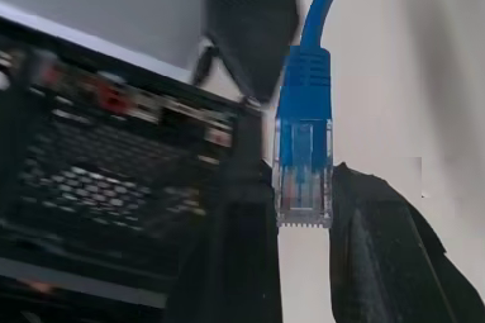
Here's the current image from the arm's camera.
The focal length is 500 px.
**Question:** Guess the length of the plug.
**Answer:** 34mm

